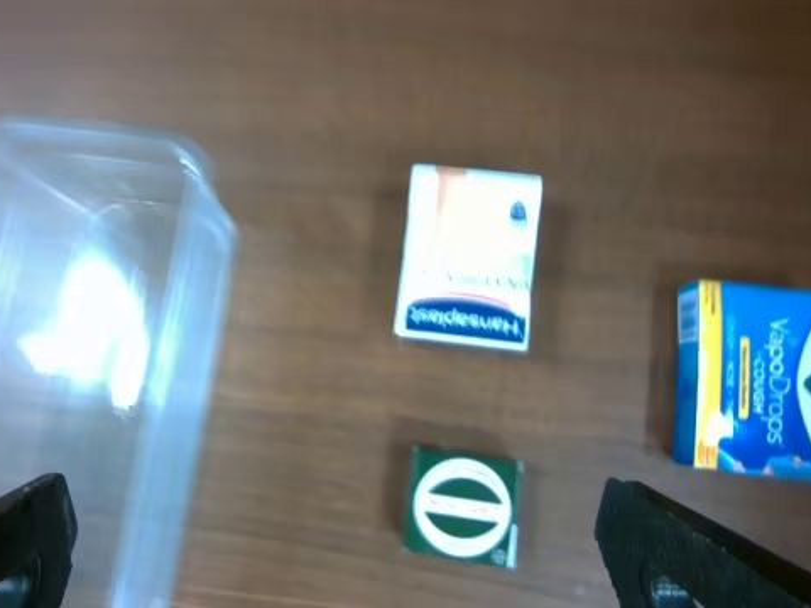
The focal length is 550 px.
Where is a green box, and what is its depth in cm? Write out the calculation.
Position in the image: (465, 483)
Edge pixels: (407, 499), (516, 515)
Apparent size = √((516 - 407)² + (515 - 499)²) = 110 px
Physical size ≈ 6.5 cm
Depth = focal length × physical size / apparent size = 550 × 6.5 / 110 = 32.5 cm
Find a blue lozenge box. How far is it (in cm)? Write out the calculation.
Position in the image: (757, 331)
Edge pixels: (758, 475), (762, 287)
Apparent size = √((762 - 758)² + (475 - 287)²) = 188 px
Physical size ≈ 11.1 cm
Depth = focal length × physical size / apparent size = 550 × 11.1 / 188 = 32.5 cm
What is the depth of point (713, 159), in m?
0.378
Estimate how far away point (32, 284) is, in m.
0.398
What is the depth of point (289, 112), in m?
0.407
